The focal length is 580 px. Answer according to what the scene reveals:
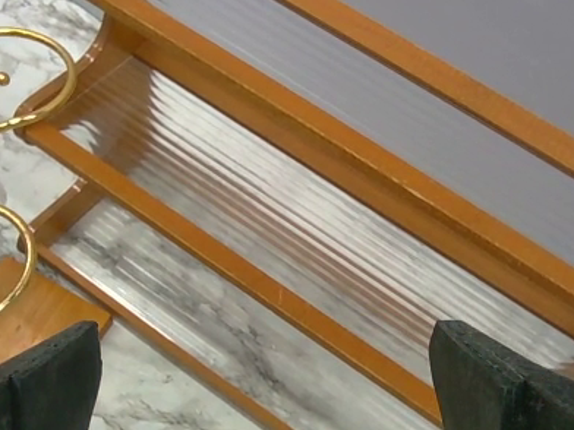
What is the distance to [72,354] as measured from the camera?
0.415 feet

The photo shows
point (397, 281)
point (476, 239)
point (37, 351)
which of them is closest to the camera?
point (37, 351)

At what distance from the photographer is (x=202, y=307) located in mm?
568

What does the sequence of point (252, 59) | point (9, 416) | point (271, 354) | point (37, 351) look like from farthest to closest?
point (271, 354) → point (252, 59) → point (37, 351) → point (9, 416)

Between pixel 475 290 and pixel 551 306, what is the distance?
14.7cm

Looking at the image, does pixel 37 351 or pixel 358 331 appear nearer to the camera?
pixel 37 351

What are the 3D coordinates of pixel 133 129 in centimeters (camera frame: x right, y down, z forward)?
(-15.6, -8.6, 59.8)

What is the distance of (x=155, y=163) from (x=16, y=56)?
23.1 centimetres

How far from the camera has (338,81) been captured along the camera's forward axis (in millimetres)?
398

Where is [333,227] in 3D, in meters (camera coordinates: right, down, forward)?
(0.051, 0.015, 0.642)

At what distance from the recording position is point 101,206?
61.3cm

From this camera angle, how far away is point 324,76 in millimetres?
403

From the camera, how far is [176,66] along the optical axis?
0.517m

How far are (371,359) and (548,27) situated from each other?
11.38 inches

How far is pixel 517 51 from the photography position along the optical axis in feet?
1.572

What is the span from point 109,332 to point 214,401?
0.120 metres

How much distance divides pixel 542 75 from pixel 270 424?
1.232ft

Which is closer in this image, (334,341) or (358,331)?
(334,341)

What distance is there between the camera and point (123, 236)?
59.9 cm

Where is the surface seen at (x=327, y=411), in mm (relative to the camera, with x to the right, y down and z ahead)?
(38, 185, 529)

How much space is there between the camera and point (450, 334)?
0.431 ft

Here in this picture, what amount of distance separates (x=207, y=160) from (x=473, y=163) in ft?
1.165

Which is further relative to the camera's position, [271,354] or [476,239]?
[271,354]
